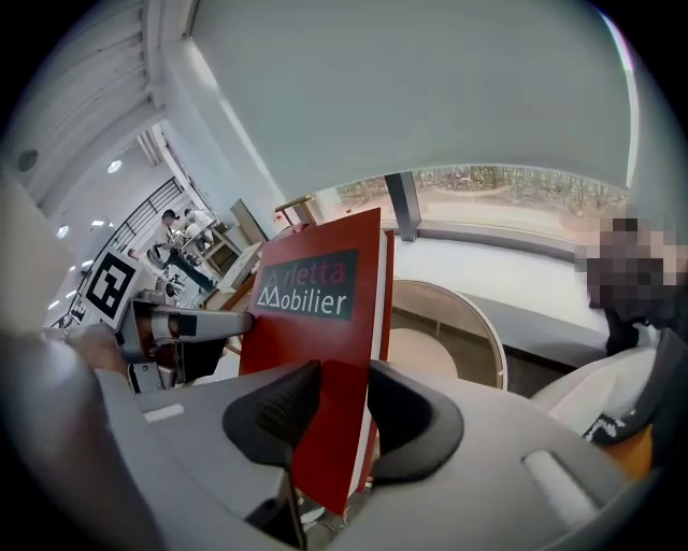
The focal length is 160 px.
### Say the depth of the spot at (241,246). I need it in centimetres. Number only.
196.3

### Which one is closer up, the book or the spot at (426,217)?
book

